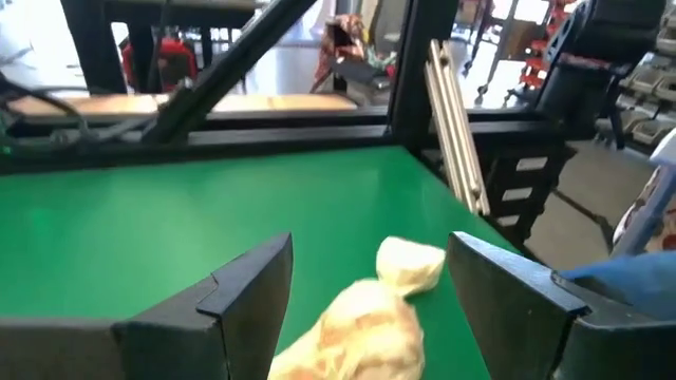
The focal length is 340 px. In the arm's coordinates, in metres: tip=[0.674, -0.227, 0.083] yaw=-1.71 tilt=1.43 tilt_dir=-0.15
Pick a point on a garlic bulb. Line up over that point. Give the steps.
Garlic bulb: at (359, 316)
Spot straight below the gripper: (362, 312)
Gap right in the image: about -0.001 m
Gap up in the image: about 0.000 m
Image right, in the arm's axes = (cos(yaw), sin(yaw)) = (cos(-1.71), sin(-1.71)) = (-0.139, -0.990)
Image up, in the arm's axes = (-sin(yaw), cos(yaw)) = (0.990, -0.139)
Move = gap right * image right + gap up * image up = -0.001 * (-0.139, -0.990) + 0.000 * (0.990, -0.139) = (0.000, 0.001) m
New position = tip + move = (0.674, -0.227) + (0.000, 0.001) = (0.674, -0.226) m
Distance to move = sqrt(0.000^2 + 0.001^2) = 0.001 m
Lined up already (within 0.02 m)? 0.001 < 0.02, so yes
